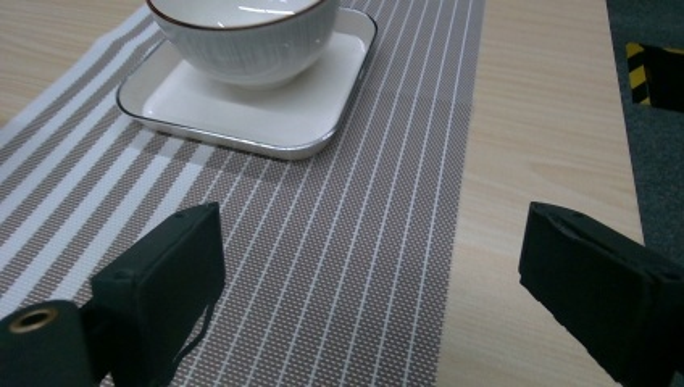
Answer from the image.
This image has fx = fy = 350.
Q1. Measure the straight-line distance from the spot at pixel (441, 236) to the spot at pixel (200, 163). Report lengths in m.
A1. 0.148 meters

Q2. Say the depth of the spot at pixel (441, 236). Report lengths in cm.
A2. 18.5 centimeters

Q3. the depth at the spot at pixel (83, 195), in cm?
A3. 20.4 centimeters

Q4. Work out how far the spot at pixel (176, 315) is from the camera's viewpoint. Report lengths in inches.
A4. 2.8 inches

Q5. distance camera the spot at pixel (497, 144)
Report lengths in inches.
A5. 8.7 inches

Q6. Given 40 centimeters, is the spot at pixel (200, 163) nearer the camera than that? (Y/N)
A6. Y

